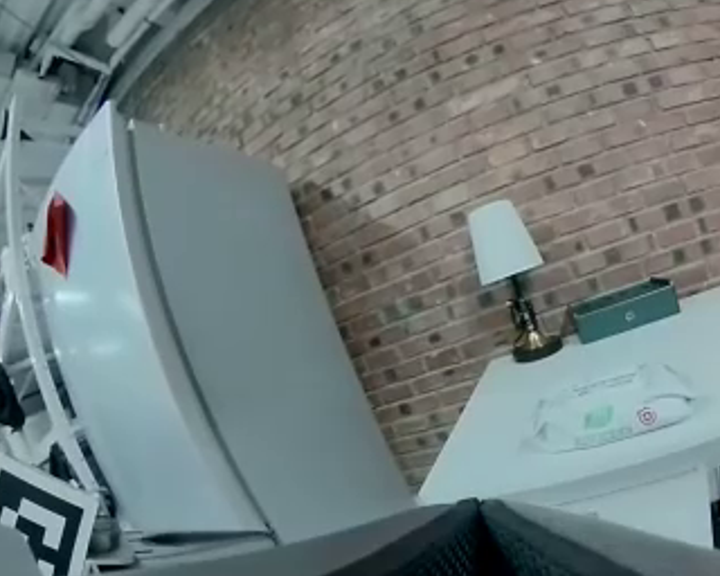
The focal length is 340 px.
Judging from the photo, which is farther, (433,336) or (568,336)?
(433,336)

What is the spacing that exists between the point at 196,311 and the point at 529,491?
65.3cm

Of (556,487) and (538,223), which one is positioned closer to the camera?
(556,487)

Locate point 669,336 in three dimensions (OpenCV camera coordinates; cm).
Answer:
(59.0, 8.3, 47.8)

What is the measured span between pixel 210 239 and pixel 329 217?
0.45 metres

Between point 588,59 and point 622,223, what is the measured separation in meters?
0.50

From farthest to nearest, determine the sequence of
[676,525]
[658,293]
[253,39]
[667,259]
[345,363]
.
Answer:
1. [253,39]
2. [345,363]
3. [667,259]
4. [658,293]
5. [676,525]

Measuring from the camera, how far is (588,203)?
77.5 centimetres

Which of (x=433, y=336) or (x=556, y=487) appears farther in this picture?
(x=433, y=336)

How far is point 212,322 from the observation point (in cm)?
70.7

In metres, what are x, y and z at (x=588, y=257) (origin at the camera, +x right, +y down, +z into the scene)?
(0.602, -0.097, 0.781)

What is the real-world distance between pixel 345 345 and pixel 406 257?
35.8cm

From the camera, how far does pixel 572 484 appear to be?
0.28 meters

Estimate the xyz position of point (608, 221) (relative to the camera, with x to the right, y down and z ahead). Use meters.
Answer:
(0.647, -0.200, 0.750)

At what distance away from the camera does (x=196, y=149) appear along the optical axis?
824mm

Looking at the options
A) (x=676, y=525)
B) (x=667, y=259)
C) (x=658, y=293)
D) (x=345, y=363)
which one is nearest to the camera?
(x=676, y=525)

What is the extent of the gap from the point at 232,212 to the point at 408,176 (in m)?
0.49

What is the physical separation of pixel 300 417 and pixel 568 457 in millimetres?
628

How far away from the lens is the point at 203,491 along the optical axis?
1.866 ft

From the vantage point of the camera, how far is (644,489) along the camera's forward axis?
11.36 inches

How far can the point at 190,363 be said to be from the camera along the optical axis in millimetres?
626

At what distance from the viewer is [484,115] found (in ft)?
2.94

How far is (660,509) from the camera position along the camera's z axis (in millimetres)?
276
